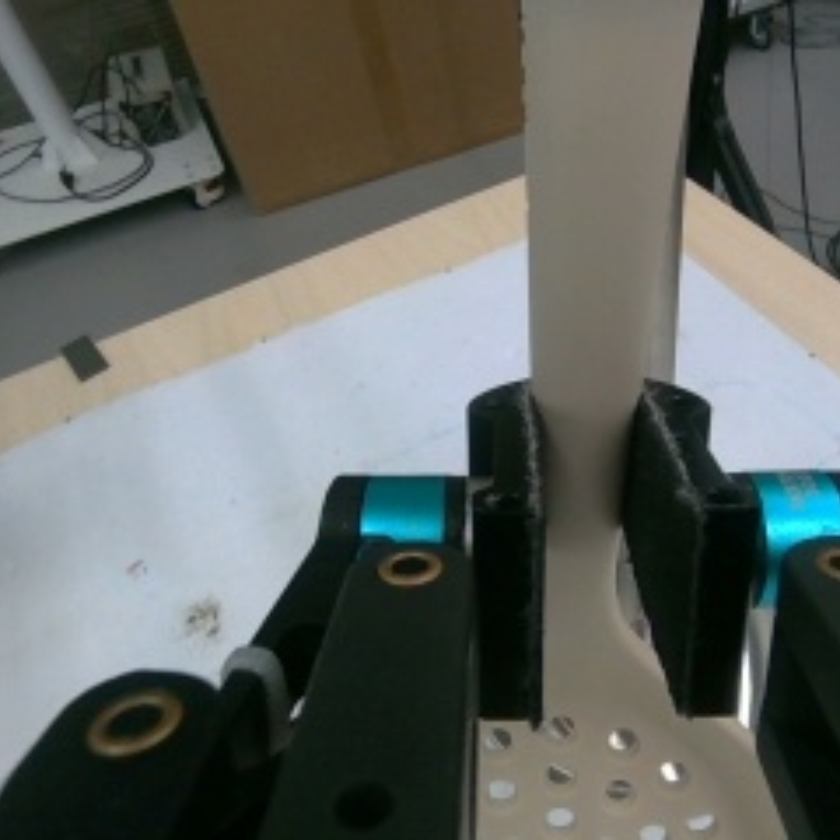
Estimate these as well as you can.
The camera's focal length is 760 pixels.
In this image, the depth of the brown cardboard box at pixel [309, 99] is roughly 170.4 centimetres.
